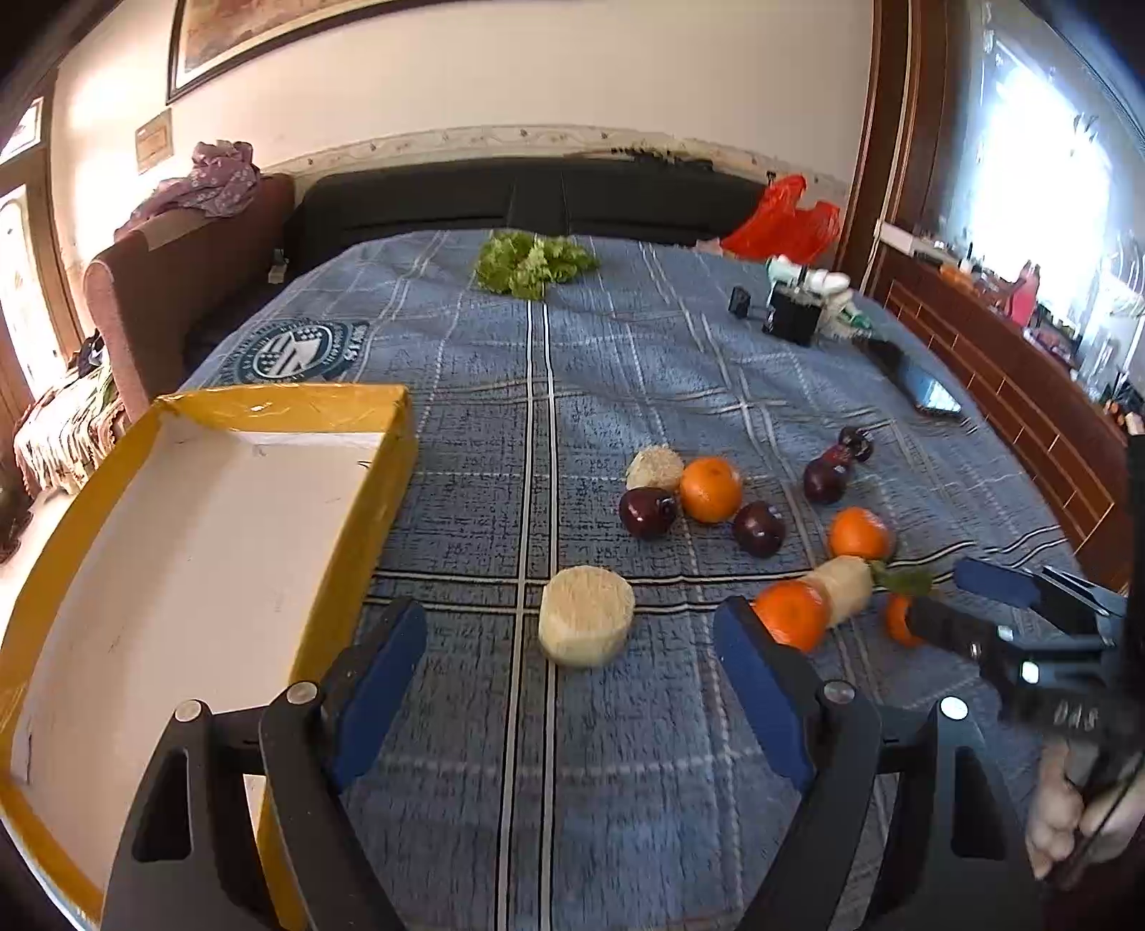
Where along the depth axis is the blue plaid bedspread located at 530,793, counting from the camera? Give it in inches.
About 5.0 inches from the camera.
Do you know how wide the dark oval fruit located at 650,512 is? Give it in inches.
Close to 1.1 inches.
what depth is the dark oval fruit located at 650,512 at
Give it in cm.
Its depth is about 20.5 centimetres.
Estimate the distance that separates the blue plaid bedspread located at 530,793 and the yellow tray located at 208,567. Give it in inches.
Looks like 7.8 inches.
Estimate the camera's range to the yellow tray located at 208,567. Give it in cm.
Roughly 17.4 centimetres.
